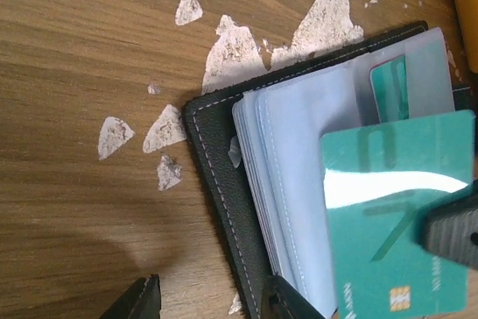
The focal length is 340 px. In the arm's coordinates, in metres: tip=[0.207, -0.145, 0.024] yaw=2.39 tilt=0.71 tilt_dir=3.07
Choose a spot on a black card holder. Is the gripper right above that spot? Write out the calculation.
Black card holder: at (207, 115)
Spot straight below the gripper: (180, 281)
Gap right in the image ≈ 0.007 m
Gap up in the image ≈ 0.053 m
Image right, in the arm's axes = (cos(yaw), sin(yaw)) = (cos(2.39), sin(2.39)) = (-0.731, 0.683)
Image up, in the arm's axes = (-sin(yaw), cos(yaw)) = (-0.683, -0.731)
Move = gap right × image right + gap up × image up = 0.007 × (-0.731, 0.683) + 0.053 × (-0.683, -0.731) = (-0.041, -0.034) m
Goal = tip + move = (0.207, -0.145) + (-0.041, -0.034) = (0.166, -0.179) m
Distance to move = √((-0.041)² + (-0.034)²) = 0.053 m
Lined up (within 0.02 m)? 0.053 ≥ 0.02, so no
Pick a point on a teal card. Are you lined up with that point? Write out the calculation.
Teal card: at (389, 171)
Spot straight below the gripper: (180, 281)
Gap right in the image ≈ 0.074 m
Gap up in the image ≈ 0.034 m
Image right, in the arm's axes = (cos(yaw), sin(yaw)) = (cos(2.39), sin(2.39)) = (-0.731, 0.683)
Image up, in the arm's axes = (-sin(yaw), cos(yaw)) = (-0.683, -0.731)
Move = gap right × image right + gap up × image up = 0.074 × (-0.731, 0.683) + 0.034 × (-0.683, -0.731) = (-0.077, 0.026) m
Goal = tip + move = (0.207, -0.145) + (-0.077, 0.026) = (0.130, -0.119) m
Distance to move = √((-0.077)² + 0.026²) = 0.081 m
Lined up (within 0.02 m)? 0.081 ≥ 0.02, so no
